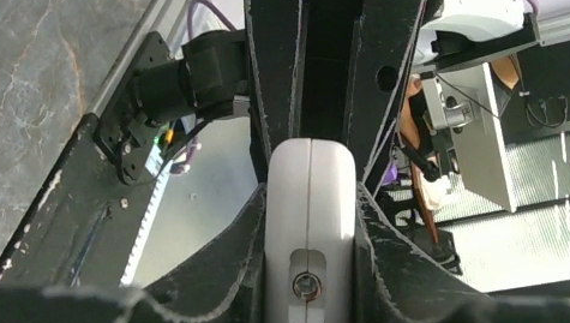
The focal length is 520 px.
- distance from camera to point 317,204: 10.4 centimeters
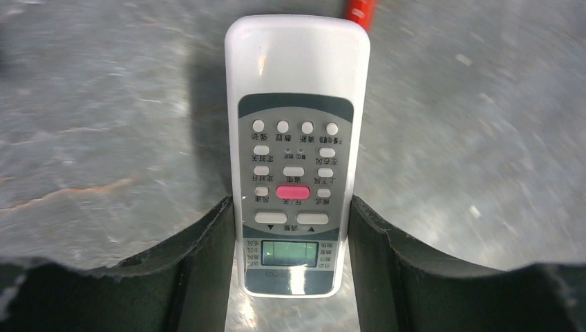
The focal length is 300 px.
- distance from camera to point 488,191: 18.2 centimeters
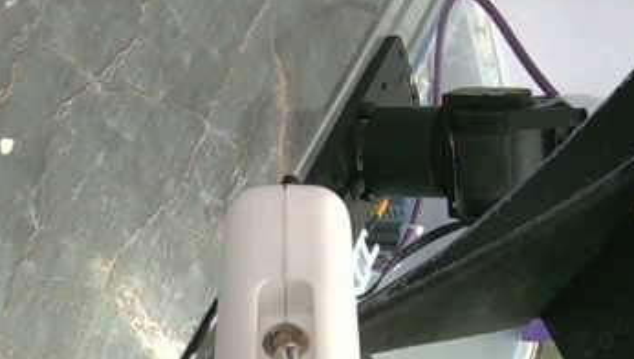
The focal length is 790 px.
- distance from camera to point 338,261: 9.4 centimeters
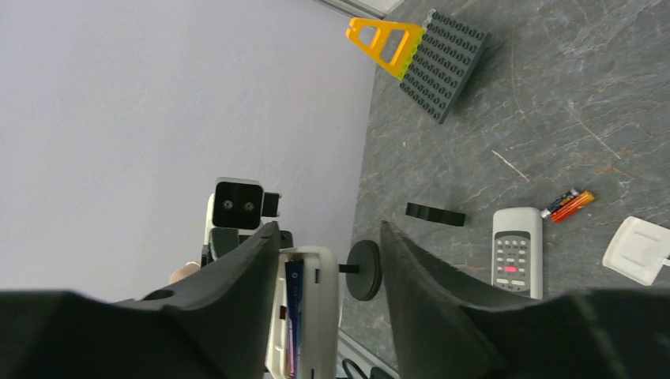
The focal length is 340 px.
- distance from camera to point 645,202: 28.8 centimeters
